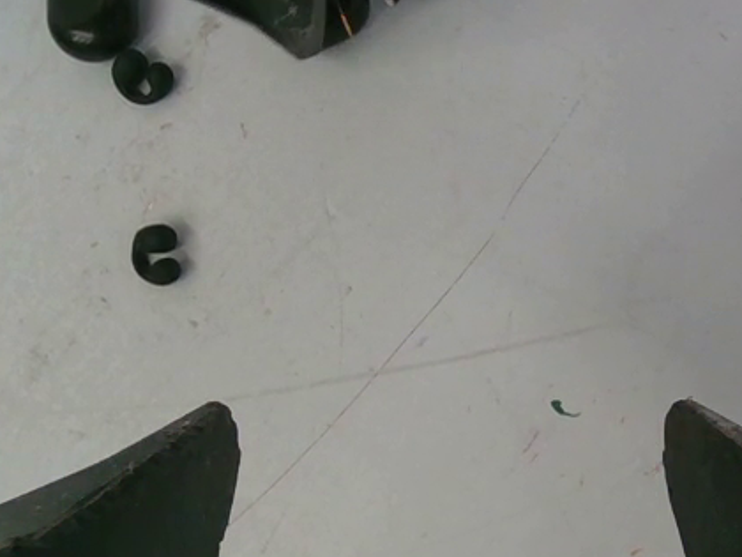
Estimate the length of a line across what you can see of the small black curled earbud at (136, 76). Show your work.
Physical size: about 2.6 cm
Endpoints: (114, 66), (169, 93)
Size in the image = sqrt((169 - 114)^2 + (93 - 66)^2) = 61 px
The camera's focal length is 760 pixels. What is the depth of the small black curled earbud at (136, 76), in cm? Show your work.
Depth = focal length * physical size / size in the image = 760 * 2.6 / 61 = 32.4 cm
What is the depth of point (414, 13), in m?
0.346
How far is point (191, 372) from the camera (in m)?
0.328
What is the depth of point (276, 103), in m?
0.344
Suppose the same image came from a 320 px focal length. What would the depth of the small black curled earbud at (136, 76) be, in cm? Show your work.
Depth = focal length * physical size / size in the image = 320 * 2.6 / 61 = 13.6 cm
